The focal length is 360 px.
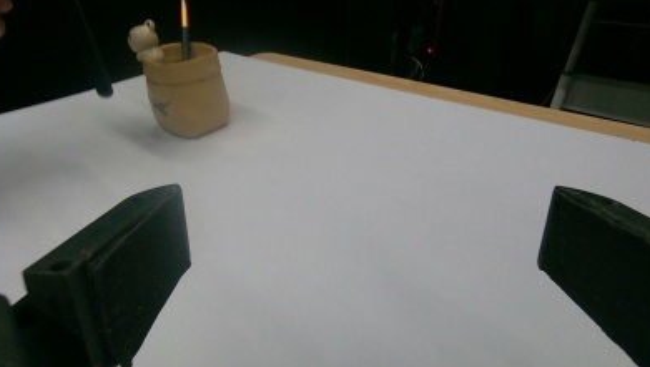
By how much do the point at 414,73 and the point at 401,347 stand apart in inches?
74.51

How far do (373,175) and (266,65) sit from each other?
1.133 feet

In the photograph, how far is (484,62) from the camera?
1564 mm

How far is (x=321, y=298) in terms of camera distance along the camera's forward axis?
197 millimetres

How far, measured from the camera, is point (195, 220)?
0.26m

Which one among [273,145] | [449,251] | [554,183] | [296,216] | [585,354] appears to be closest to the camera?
[585,354]

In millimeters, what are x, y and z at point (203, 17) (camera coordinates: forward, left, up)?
(1083, 364, 500)

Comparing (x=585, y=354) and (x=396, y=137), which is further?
(x=396, y=137)

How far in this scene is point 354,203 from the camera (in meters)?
0.27

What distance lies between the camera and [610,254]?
6.9 cm

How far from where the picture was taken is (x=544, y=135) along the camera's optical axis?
342mm

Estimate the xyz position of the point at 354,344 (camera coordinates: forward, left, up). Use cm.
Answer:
(17.3, -1.4, -7.8)

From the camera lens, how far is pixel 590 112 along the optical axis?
1.38 metres

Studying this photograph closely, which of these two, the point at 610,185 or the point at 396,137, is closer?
the point at 610,185

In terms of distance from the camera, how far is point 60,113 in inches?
16.88

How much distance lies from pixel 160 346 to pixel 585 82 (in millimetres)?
1658

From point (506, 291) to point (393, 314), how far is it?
65 millimetres
